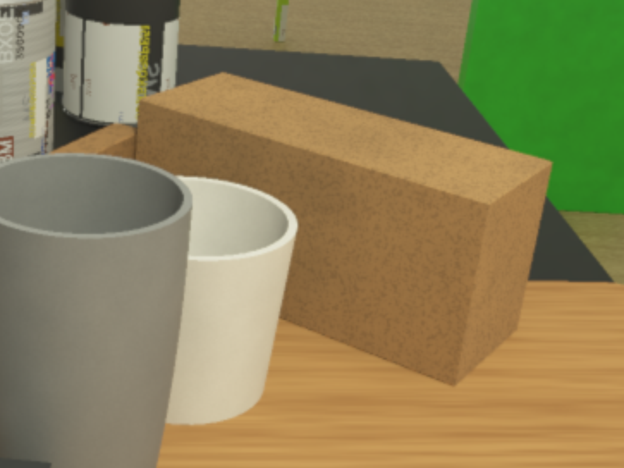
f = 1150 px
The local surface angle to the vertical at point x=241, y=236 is 5 deg.
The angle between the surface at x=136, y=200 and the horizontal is 90 deg.
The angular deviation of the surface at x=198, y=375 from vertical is 5 deg.
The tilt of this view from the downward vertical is 67 deg.
